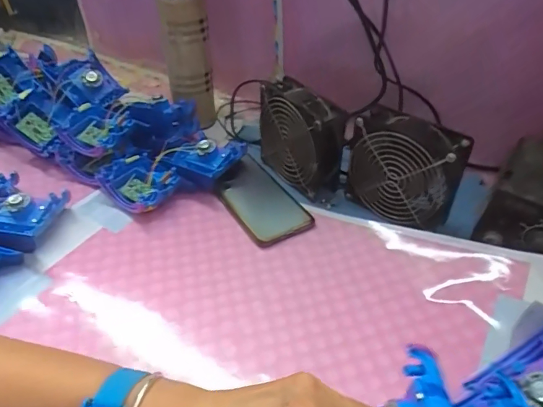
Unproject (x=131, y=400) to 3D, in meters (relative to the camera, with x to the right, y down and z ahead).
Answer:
(-0.090, 0.127, 0.278)

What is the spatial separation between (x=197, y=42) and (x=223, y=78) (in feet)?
0.37

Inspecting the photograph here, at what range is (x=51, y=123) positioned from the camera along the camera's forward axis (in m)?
0.60

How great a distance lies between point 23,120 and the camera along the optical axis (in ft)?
1.88

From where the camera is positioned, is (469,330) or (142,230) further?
(142,230)

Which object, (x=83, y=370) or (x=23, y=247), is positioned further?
(x=23, y=247)

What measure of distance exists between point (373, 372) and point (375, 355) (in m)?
0.02

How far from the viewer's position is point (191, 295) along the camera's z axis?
0.44 meters

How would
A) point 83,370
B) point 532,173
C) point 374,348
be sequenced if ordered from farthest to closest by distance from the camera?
point 532,173 → point 374,348 → point 83,370

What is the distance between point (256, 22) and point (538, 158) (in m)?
0.39

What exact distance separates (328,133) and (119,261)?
0.27m

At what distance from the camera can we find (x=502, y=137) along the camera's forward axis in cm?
57.4

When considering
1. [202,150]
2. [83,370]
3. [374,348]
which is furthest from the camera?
[202,150]

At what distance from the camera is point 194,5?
0.56 metres

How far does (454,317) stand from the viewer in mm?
408

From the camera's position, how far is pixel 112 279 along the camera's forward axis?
1.490ft

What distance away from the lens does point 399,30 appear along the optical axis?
523 millimetres

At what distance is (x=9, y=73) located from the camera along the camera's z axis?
60.5 centimetres

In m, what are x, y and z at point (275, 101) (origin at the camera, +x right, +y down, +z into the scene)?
(0.005, -0.123, 0.527)

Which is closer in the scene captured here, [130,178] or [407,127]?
[407,127]

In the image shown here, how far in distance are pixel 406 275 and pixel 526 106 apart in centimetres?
28.2

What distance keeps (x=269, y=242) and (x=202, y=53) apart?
0.965 feet

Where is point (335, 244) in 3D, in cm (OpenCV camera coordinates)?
(7.2, 4.6, 49.1)
